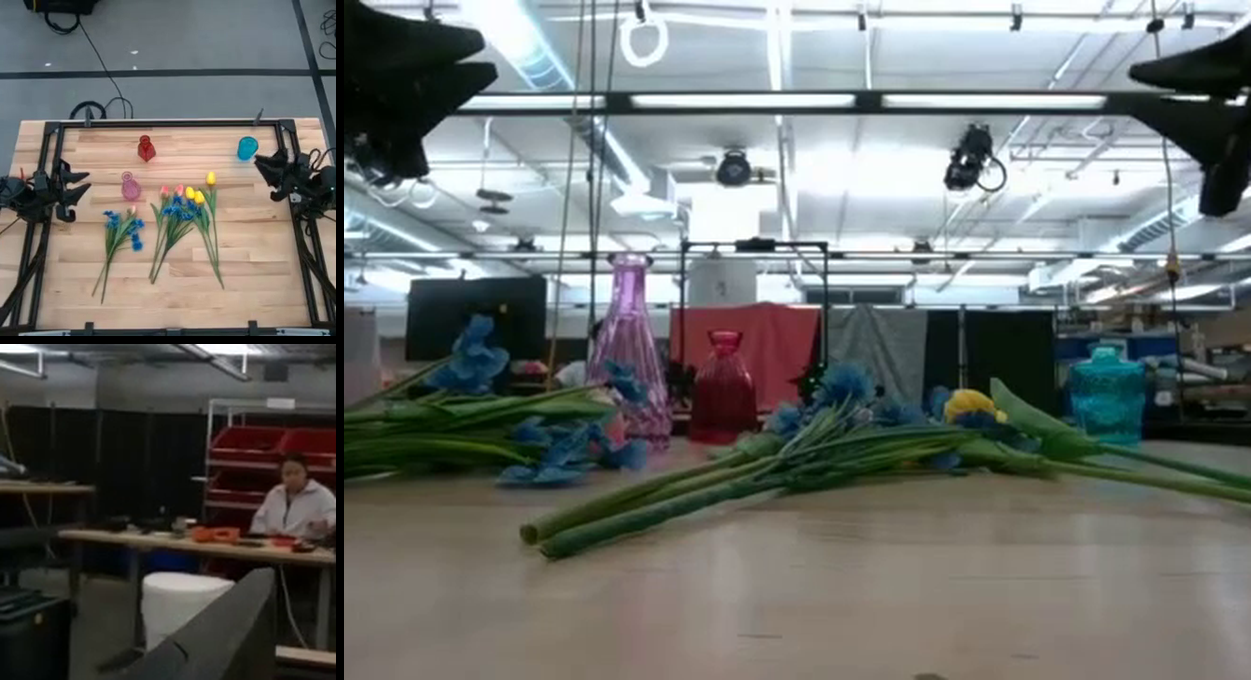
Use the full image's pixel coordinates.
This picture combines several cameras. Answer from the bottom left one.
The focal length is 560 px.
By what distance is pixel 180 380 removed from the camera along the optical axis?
5350mm

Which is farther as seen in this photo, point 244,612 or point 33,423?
point 33,423

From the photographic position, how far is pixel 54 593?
2880 mm

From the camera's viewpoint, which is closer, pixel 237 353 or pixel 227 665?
pixel 227 665

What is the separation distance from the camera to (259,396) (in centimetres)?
511.6

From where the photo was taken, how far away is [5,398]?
5.67 meters

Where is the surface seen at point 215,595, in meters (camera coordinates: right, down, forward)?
(0.232, 0.395, 2.681)

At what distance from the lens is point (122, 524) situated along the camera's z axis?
3.74 meters

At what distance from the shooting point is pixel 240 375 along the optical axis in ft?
17.07

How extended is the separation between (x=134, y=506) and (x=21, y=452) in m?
1.21

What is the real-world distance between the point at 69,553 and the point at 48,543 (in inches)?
6.82

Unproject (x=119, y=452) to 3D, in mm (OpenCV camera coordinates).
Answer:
(-382, -507, 4984)

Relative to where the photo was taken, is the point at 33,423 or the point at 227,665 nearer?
the point at 227,665

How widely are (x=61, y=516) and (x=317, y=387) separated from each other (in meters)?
2.48

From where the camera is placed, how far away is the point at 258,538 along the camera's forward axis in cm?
334.5

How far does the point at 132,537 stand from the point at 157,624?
2.410ft

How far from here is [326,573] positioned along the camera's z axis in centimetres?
304.8
